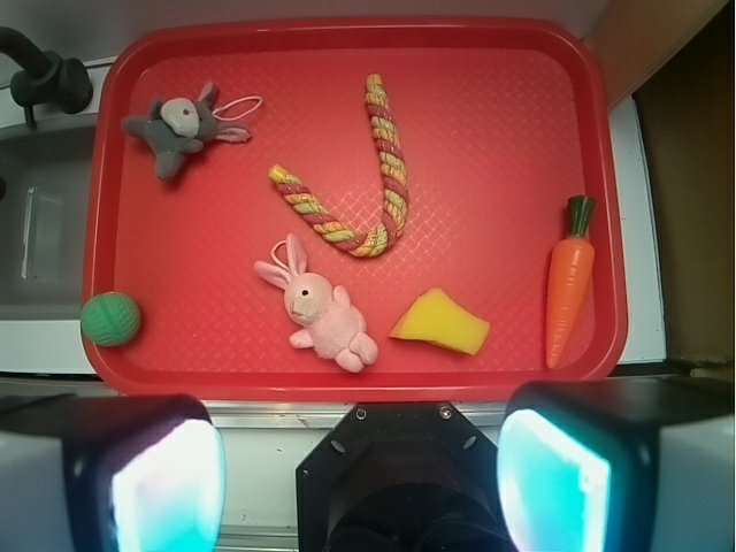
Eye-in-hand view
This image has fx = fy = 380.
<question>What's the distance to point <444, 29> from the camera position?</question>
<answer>Looking through the camera, point <444, 29> is about 30.2 centimeters away.</answer>
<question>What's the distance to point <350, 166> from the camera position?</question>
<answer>Looking through the camera, point <350, 166> is about 30.2 centimeters away.</answer>
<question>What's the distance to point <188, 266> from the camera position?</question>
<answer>Looking through the camera, point <188, 266> is about 29.9 centimeters away.</answer>
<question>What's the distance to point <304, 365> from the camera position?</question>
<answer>Looking through the camera, point <304, 365> is about 28.7 centimeters away.</answer>
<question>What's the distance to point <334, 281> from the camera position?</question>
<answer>Looking through the camera, point <334, 281> is about 29.2 centimeters away.</answer>
